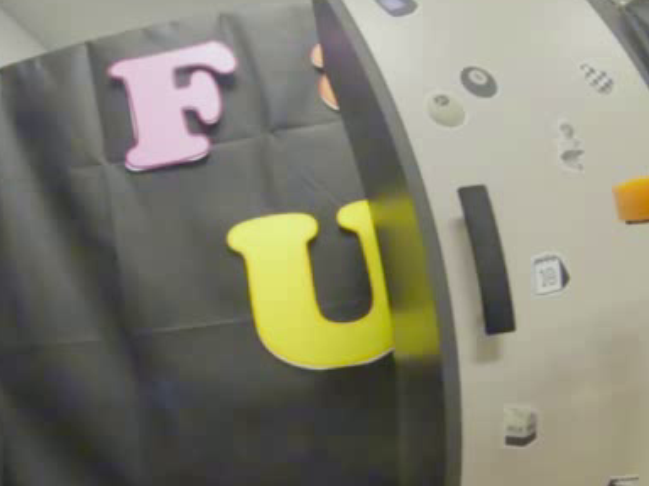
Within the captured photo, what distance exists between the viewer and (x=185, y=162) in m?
1.09

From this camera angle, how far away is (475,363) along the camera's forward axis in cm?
53.4

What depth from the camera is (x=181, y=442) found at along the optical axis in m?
0.90

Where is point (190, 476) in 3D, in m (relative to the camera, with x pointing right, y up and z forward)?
(-0.216, -0.486, 0.888)

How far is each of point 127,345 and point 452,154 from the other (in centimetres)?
71.4

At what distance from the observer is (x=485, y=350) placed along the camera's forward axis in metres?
0.54

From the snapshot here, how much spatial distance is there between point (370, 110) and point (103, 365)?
0.71 metres

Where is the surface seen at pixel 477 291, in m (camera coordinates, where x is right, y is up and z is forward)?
(0.162, -0.047, 0.542)

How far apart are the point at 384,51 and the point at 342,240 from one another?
1.599ft

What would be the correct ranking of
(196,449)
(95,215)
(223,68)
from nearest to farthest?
(196,449), (95,215), (223,68)

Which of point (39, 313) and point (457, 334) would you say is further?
point (39, 313)

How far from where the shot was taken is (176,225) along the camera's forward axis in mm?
1038

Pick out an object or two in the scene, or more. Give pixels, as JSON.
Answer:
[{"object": "cabinet", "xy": [568, 297]}]

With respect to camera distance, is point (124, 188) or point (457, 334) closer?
point (457, 334)

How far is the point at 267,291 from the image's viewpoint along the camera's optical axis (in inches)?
38.54

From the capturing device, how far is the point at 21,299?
950 mm

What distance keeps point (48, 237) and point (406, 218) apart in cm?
77.0

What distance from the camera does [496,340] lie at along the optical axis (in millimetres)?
535
